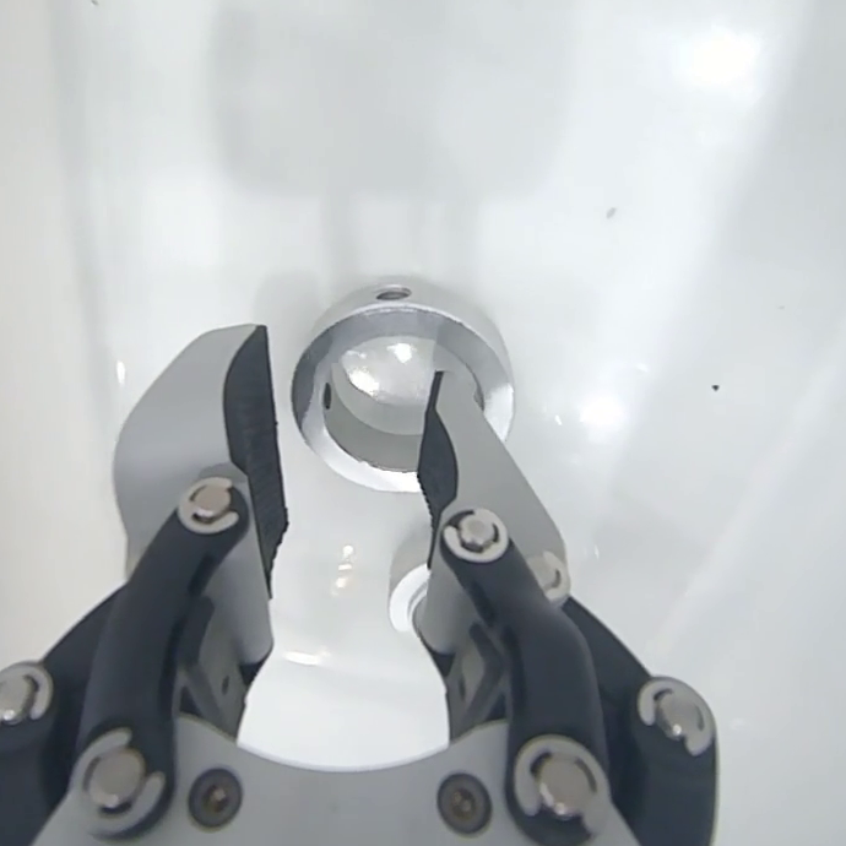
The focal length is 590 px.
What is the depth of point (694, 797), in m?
0.063
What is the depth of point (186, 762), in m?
0.061
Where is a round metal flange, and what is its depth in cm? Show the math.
Location: (365, 370)
Edges: (305, 439), (493, 326)
Span in the image = √((493 - 305)² + (439 - 326)²) = 219 px
Actual span ≈ 5.1 cm
Depth = focal length × actual span / span in the image = 590 × 5.1 / 219 = 13.7 cm
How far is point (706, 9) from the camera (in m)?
0.101
